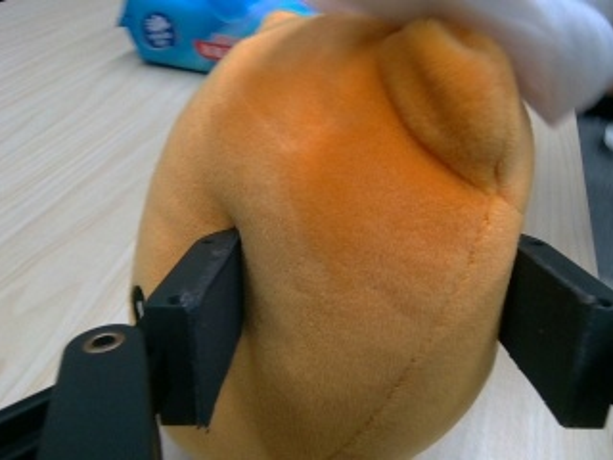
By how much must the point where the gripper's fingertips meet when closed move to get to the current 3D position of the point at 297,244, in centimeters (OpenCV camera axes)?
(-1.7, -0.5, -3.3)

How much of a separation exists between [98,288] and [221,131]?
144mm

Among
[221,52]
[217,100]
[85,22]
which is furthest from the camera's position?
[85,22]

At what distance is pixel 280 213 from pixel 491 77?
0.044 meters

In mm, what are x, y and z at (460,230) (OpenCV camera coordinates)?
(28, 0, 73)

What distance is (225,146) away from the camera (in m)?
0.087

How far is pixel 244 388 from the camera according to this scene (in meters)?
0.090

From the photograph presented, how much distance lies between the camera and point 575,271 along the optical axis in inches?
3.00

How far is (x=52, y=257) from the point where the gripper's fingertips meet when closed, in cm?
17.3

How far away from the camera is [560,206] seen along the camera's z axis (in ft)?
0.774

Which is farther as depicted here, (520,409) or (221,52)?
(221,52)

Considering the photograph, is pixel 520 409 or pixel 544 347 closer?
pixel 544 347

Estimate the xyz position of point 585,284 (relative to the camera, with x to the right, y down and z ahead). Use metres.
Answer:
(0.050, 0.010, 0.071)

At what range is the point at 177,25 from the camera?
325mm

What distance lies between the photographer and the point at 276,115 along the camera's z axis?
0.273 feet

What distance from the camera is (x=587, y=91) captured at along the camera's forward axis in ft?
0.297

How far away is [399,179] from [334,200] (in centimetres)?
1.2

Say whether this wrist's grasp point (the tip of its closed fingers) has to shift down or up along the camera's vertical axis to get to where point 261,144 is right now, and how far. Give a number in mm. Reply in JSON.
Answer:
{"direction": "up", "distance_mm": 24}

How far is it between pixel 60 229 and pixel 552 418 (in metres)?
0.246

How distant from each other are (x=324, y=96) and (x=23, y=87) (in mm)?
352

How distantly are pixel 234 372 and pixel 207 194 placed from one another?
0.039 m

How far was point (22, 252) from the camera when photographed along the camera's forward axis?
0.704ft

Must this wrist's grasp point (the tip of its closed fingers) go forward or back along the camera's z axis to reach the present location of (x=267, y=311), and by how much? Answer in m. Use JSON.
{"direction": "back", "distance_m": 0.029}

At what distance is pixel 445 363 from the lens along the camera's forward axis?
0.077 meters

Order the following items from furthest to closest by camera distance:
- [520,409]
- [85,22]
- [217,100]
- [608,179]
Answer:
[608,179], [85,22], [520,409], [217,100]

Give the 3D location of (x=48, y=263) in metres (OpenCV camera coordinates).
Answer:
(-0.126, 0.016, 0.210)
